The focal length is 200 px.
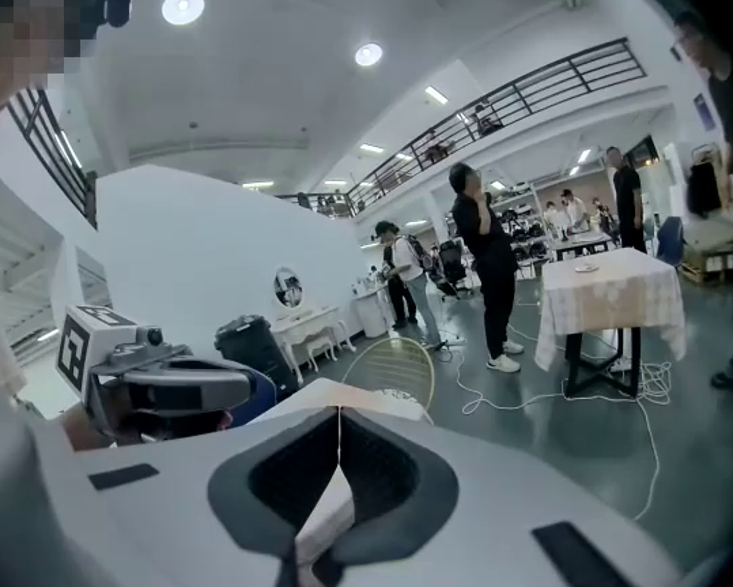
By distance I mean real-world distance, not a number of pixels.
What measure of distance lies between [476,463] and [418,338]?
285.4 cm

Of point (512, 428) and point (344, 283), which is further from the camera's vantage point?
point (344, 283)

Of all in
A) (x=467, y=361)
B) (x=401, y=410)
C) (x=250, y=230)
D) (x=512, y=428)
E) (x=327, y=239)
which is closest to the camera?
(x=401, y=410)

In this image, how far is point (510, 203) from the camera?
3.37 meters

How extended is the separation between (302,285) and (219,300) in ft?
4.00

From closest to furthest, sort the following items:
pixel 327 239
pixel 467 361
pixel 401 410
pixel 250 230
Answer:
pixel 401 410, pixel 467 361, pixel 250 230, pixel 327 239

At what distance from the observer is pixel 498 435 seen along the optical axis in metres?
0.93

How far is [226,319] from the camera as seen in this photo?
2128 millimetres

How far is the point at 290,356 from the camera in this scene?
7.792 feet

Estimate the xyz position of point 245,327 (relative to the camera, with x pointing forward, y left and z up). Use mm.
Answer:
(1714, 1136, -313)

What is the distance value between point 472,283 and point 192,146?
283.62 inches

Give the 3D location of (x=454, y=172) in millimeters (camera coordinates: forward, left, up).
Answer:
(1342, -648, 870)

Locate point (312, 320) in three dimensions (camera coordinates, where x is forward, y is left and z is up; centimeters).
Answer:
(271.6, 74.2, -37.1)

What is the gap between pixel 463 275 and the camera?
13.204ft

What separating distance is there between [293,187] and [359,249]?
4096 millimetres

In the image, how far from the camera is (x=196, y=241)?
1.97 meters

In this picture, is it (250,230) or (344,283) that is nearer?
(250,230)

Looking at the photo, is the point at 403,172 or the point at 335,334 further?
the point at 403,172

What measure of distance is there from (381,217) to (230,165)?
4.36 metres

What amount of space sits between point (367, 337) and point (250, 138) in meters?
5.50

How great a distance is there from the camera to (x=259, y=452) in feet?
0.18

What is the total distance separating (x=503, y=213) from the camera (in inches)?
141.62

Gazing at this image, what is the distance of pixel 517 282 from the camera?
3.60 meters
